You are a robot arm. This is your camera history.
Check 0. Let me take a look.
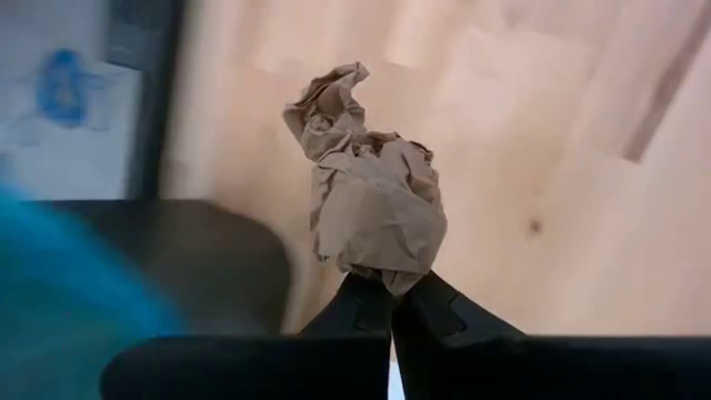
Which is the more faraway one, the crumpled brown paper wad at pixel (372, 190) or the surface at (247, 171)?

The surface at (247, 171)

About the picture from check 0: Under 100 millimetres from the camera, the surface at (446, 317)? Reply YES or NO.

YES

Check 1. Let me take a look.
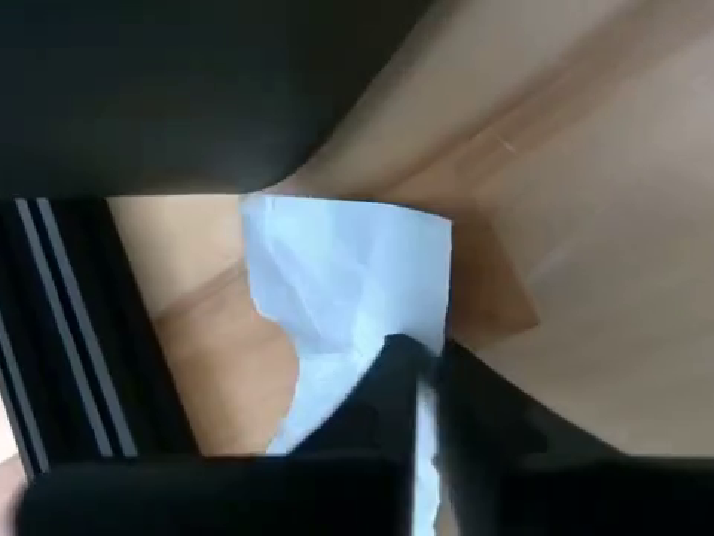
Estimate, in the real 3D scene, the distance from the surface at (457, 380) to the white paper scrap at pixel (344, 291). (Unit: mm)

~54 millimetres

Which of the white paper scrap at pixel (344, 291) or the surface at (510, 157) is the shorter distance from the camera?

The surface at (510, 157)

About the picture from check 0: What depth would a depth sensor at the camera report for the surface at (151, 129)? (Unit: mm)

~335 millimetres

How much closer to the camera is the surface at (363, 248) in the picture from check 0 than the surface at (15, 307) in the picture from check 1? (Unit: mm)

113 millimetres

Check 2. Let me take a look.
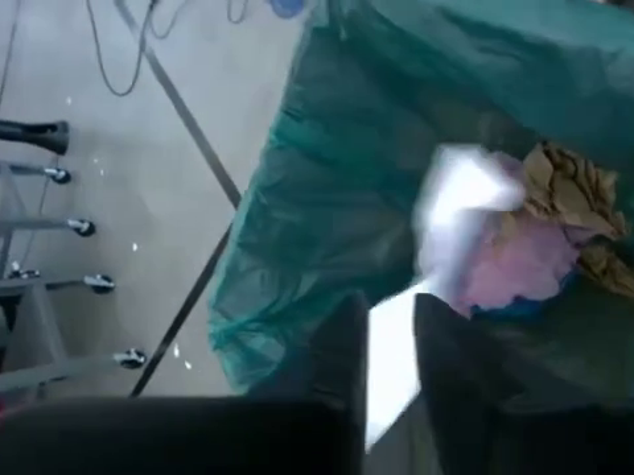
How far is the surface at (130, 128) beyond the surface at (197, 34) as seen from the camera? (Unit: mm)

~532 millimetres

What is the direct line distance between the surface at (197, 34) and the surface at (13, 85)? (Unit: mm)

~2859 millimetres

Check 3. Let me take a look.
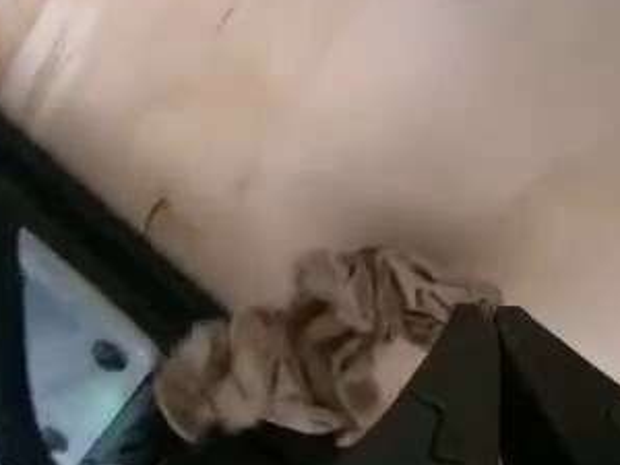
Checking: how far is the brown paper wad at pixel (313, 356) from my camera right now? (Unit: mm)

~138 millimetres

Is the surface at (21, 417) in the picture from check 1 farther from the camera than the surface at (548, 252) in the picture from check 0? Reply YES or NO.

NO

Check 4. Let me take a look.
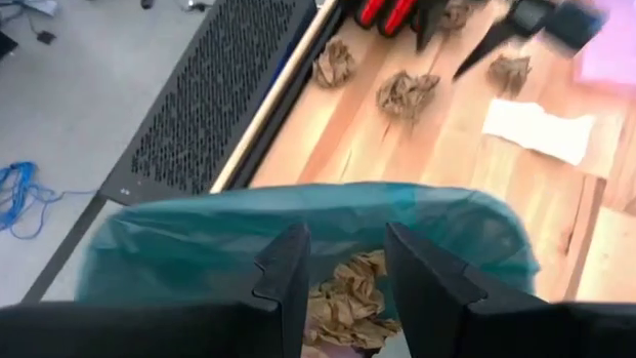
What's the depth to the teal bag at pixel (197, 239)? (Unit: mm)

~169 millimetres

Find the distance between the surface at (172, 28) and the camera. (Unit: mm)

~1625 millimetres

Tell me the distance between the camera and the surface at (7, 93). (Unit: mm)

~1640 millimetres

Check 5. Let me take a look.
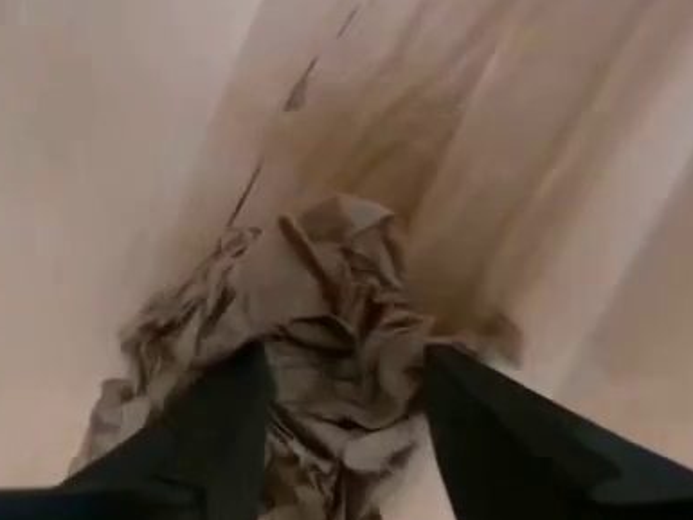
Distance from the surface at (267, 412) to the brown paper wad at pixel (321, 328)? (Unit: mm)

~18 millimetres

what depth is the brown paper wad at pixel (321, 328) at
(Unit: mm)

~109 millimetres

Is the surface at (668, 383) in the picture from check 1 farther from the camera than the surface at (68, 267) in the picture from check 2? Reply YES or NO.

NO

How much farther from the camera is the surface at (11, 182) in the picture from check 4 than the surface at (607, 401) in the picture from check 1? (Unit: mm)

1341 millimetres

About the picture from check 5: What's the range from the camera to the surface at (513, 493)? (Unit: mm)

~71 millimetres

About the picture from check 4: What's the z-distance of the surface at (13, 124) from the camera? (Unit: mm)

~1561 millimetres

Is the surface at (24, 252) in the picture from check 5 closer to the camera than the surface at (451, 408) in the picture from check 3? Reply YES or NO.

NO

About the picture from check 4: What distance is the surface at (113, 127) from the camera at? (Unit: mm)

~1459 millimetres

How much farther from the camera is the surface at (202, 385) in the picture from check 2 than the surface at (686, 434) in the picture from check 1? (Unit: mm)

2040 millimetres

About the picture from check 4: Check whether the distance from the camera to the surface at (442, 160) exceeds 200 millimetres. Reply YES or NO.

YES

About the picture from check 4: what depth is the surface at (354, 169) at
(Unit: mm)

~394 millimetres

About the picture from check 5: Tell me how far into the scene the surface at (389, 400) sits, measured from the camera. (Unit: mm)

~110 millimetres

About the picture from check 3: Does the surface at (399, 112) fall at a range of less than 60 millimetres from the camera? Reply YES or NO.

NO

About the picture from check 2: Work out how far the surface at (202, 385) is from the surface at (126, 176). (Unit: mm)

~1332 millimetres

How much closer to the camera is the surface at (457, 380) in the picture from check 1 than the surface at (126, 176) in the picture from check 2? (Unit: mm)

2568 millimetres

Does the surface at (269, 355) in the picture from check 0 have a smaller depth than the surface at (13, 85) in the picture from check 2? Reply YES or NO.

YES

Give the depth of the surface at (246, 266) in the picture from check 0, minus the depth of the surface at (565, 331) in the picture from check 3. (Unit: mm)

133 millimetres

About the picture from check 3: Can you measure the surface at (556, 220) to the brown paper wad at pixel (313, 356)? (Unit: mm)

~56 millimetres

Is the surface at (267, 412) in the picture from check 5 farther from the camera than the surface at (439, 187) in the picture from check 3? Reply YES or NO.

NO

